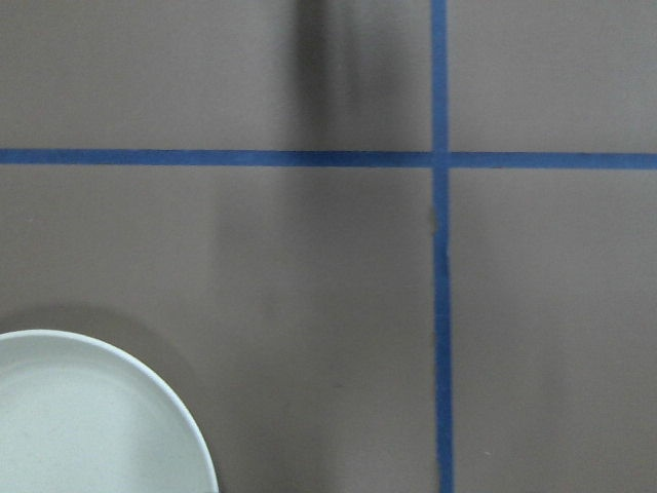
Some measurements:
> What distance is the spot at (x=504, y=79) from the camera at (cm)?
about 29 cm
> Depth to the spot at (x=577, y=475), please. (Unit: cm)
about 28 cm
> From the camera, how far is the spot at (x=200, y=301) (cm)?
about 29 cm
> what depth is the spot at (x=201, y=176) at
(Unit: cm)
about 29 cm
> Measure how far the spot at (x=504, y=79) and the spot at (x=375, y=135) are from each other. (Unit: cm)
about 9 cm
> Please compute the straight-line distance between the spot at (x=201, y=176) and the spot at (x=200, y=301). (Unit: cm)
about 8 cm
> Checking: how far is the spot at (x=238, y=439) from my camera right now (cm)?
about 28 cm
> What's the range from the camera to the spot at (x=23, y=290) (cm)?
about 29 cm
